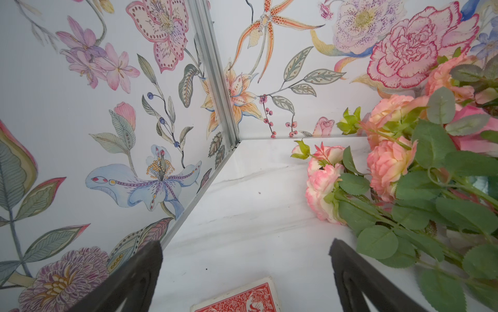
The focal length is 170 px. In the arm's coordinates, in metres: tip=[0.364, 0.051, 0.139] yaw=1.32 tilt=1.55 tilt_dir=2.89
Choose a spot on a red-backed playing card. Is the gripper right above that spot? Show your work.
Red-backed playing card: pixel (237, 297)
Spot straight below the gripper: below the picture
Offset right in the picture ≈ -0.032 m
Offset up in the picture ≈ 0.033 m
Picture right, in the arm's axes = (cos(yaw), sin(yaw)) = (cos(1.32), sin(1.32)) = (0.248, 0.969)
Picture up, in the arm's axes = (-sin(yaw), cos(yaw)) = (-0.969, 0.248)
Move = offset right * picture right + offset up * picture up = -0.032 * (0.248, 0.969) + 0.033 * (-0.969, 0.248) = (-0.040, -0.023) m
Target = tip + move = (0.364, 0.051) + (-0.040, -0.023) = (0.324, 0.028) m
Length of the move = sqrt((-0.040)^2 + (-0.023)^2) = 0.046 m
Lined up (within 0.02 m)? 0.046 >= 0.02, so no
